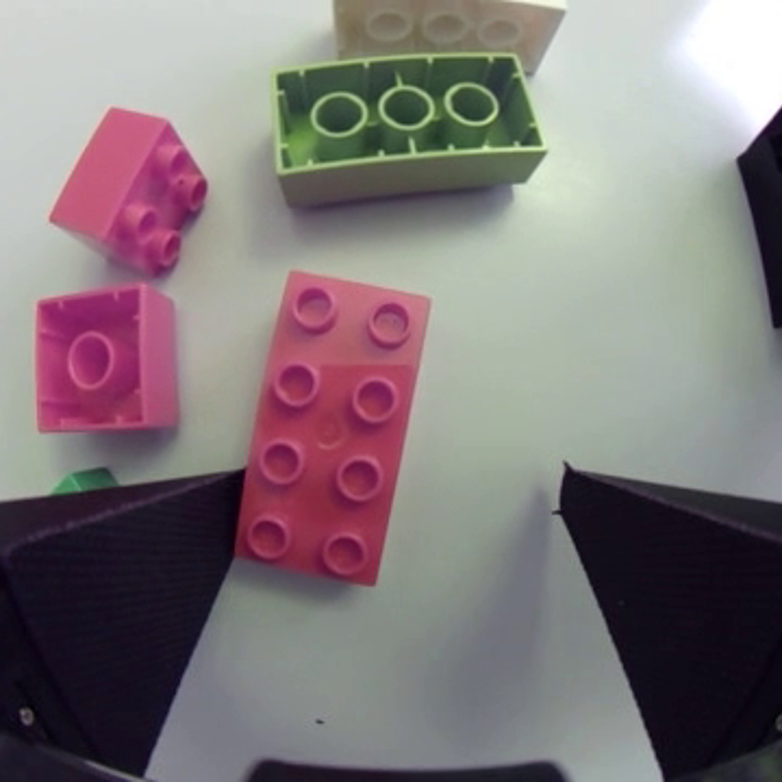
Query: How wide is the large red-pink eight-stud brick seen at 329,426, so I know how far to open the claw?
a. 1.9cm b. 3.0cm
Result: b. 3.0cm
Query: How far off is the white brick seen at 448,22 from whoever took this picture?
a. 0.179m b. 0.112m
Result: b. 0.112m
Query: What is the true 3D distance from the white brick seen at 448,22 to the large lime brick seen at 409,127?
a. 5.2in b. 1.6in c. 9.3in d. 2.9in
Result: b. 1.6in
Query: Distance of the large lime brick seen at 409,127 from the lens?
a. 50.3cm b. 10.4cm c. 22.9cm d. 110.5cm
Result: b. 10.4cm
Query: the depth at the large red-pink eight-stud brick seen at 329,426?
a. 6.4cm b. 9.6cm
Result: b. 9.6cm
